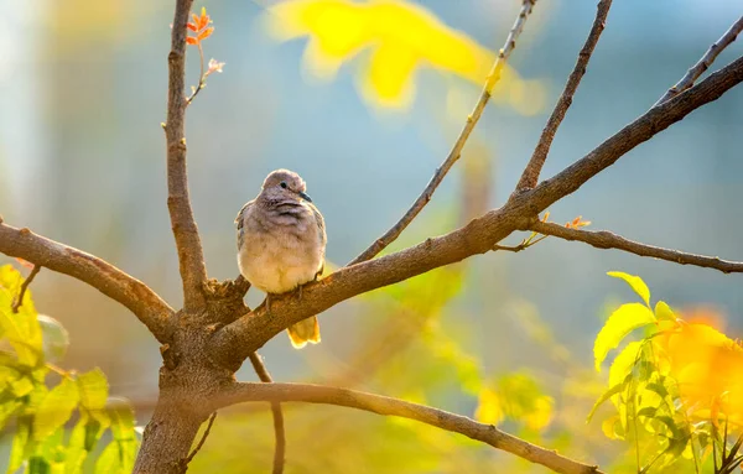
- Depth to the bird seen at column 282, row 244, please. (Unit: centimeters) Number only.
= 99.4
- Does the spot at pixel column 172, row 348 lie beyond 50 cm of the camera?
= yes
- How far does the spot at pixel column 739, row 384 lie from the point of view of this shot (centimeters)? Number only.
= 73.2
- Please give distance of the bird seen at column 282, row 244 from the spot at pixel column 443, row 378. (Unit: centimeters) Number only.
= 26.3
- Distance from the spot at pixel column 282, row 239 to the spot at pixel column 739, row 384 (centimeters)? Number only.
= 43.0
- How far away from the viewer does the spot at pixel column 282, row 239 sit (centimeters)? Number only.
= 101.0
- Estimate the camera's range to the spot at pixel column 443, row 378. (Unit: centimeters) Number only.
= 116.0
